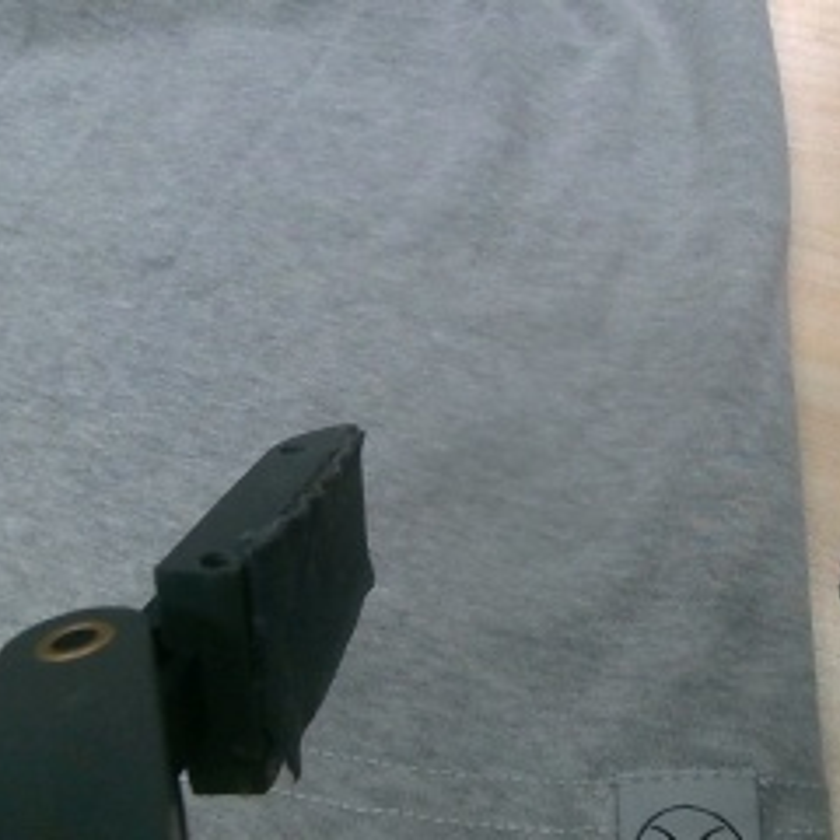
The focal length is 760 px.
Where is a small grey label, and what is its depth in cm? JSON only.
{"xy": [680, 806], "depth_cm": 11.8}
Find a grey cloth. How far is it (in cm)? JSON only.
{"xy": [197, 229], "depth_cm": 18.8}
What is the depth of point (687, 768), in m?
0.12
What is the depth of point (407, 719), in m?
0.13
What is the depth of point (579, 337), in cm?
16.8
